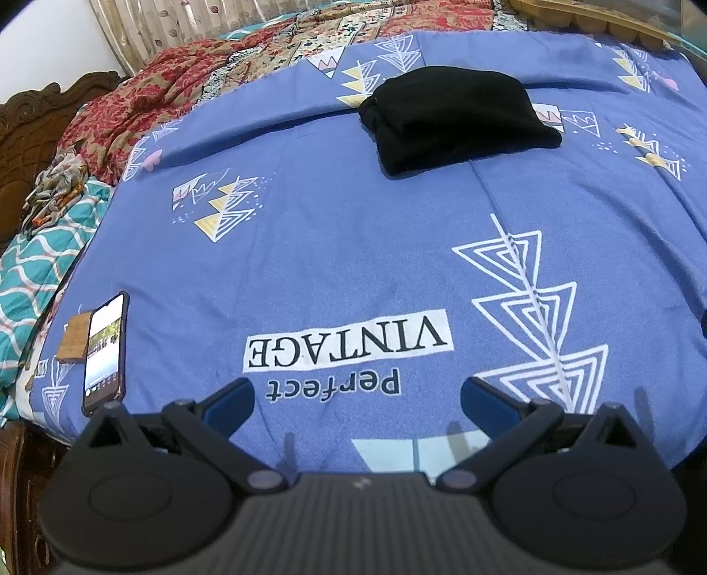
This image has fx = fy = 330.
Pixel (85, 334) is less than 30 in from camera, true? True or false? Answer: True.
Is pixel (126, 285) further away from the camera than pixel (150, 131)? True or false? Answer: False.
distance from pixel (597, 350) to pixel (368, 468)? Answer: The straight-line distance between pixel (597, 350) and pixel (368, 468) is 6.6 in.
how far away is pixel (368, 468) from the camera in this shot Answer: Relative to the camera, pixel (368, 468) sits at a depth of 7.0 in.
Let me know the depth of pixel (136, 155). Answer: Pixel (136, 155) has a depth from the camera of 23.3 in.
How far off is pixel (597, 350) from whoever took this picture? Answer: Seen from the camera, pixel (597, 350) lies at a depth of 7.0 in.
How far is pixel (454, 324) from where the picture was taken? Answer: Pixel (454, 324) appears at a camera distance of 8.7 in.
